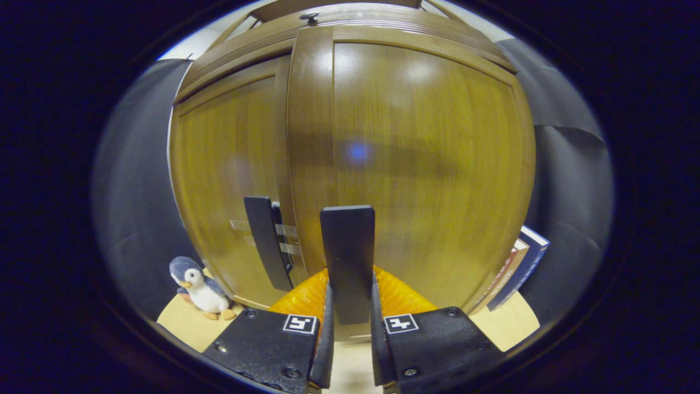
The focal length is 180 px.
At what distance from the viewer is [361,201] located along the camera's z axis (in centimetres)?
16.2

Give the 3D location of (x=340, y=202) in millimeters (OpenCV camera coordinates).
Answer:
(-10, 1, 163)

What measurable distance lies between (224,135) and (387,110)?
0.611 ft

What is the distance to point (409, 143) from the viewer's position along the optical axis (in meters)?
0.143

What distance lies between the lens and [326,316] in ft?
0.249

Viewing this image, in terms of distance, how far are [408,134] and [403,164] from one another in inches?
1.27

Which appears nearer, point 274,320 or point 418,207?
point 274,320

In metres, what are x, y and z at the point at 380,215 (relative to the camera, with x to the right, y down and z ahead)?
(0.028, 0.016, 0.167)

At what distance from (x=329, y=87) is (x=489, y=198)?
0.218 meters

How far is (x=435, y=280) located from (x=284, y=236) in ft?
0.703

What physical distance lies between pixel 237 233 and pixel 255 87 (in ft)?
0.705

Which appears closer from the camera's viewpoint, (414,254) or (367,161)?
(367,161)

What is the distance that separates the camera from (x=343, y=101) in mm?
135

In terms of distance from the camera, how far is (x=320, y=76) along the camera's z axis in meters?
0.125

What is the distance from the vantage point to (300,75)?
0.409 feet

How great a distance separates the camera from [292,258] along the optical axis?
0.650 ft

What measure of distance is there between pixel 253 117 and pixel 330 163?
10.8 cm

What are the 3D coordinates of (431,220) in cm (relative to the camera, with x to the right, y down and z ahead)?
(8.5, 2.3, 16.9)

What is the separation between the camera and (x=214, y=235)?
0.695 ft

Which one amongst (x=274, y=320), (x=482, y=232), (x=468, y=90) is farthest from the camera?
(x=482, y=232)

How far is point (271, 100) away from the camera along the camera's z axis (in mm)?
138

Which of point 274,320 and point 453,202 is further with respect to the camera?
point 453,202

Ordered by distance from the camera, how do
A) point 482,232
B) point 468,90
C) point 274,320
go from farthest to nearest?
point 482,232 > point 468,90 > point 274,320
